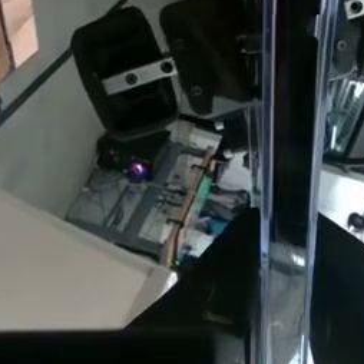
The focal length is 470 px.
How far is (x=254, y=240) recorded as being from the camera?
87mm

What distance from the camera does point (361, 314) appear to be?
6.2 centimetres

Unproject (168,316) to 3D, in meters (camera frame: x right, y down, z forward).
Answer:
(-0.002, 0.017, 0.062)

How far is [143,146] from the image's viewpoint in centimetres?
397.9

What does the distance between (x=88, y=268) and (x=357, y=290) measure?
33.4cm

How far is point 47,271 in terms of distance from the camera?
0.375 m

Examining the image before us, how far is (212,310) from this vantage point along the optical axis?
0.205ft

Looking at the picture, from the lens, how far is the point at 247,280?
0.072 metres

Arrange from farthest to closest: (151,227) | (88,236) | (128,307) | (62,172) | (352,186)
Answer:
1. (352,186)
2. (151,227)
3. (62,172)
4. (88,236)
5. (128,307)

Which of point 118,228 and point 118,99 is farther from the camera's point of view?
point 118,228

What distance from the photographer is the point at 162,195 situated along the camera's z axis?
4.012 m

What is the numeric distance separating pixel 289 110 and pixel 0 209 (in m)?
0.370

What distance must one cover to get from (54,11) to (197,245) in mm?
2234

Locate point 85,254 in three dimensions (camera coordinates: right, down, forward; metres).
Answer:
(-0.076, 0.058, 0.392)

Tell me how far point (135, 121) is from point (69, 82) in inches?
118.18

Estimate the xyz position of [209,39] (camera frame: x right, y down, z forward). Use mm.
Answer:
(13, -64, 207)

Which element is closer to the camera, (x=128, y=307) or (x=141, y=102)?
(x=141, y=102)

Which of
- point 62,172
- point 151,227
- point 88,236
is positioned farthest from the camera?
point 151,227

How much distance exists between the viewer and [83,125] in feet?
11.680

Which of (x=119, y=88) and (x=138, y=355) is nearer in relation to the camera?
(x=138, y=355)

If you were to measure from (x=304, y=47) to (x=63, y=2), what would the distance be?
2958 mm

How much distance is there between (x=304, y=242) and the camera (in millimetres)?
80
